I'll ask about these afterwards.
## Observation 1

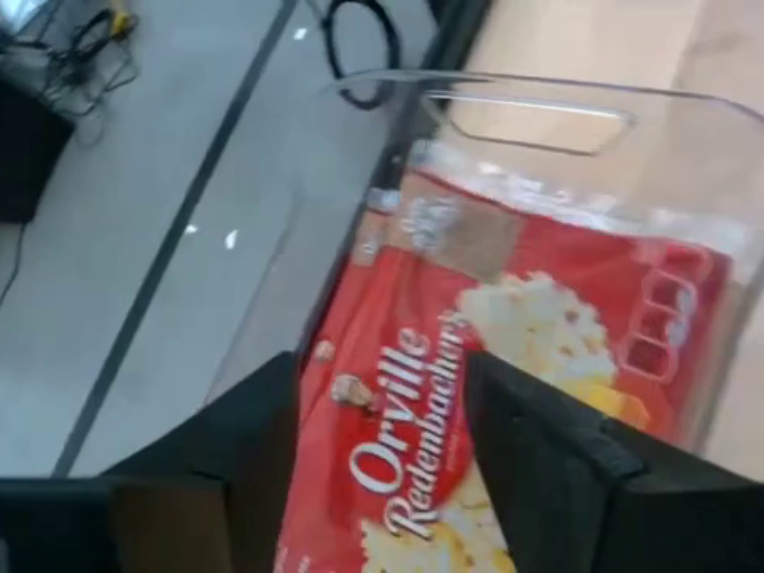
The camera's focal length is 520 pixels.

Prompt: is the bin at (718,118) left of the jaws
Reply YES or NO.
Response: NO.

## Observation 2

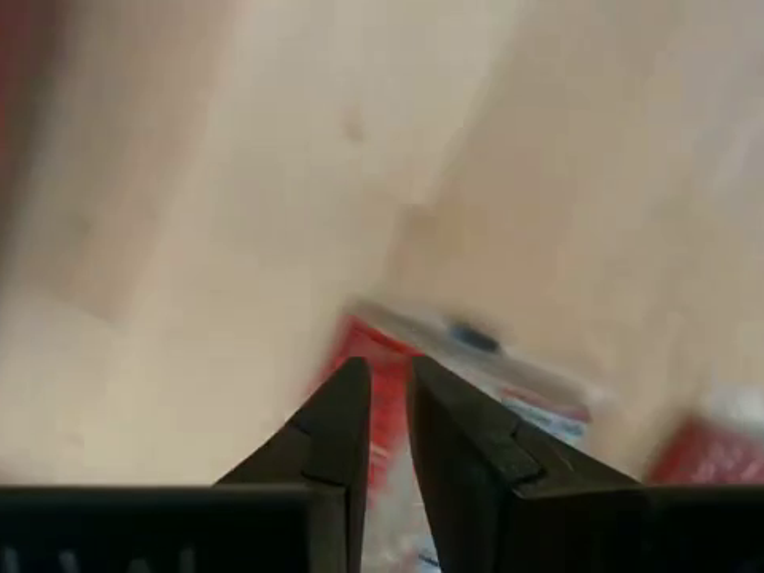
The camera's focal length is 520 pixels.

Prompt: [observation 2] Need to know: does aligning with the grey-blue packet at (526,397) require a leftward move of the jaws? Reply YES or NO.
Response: NO.

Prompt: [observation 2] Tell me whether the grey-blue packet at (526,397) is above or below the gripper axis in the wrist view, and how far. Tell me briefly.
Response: Looks like 2.2 in down.

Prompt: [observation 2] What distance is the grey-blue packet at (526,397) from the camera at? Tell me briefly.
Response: Maybe 8.2 in.

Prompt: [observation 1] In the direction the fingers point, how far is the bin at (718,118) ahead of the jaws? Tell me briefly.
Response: 6.2 in from the fingertips.

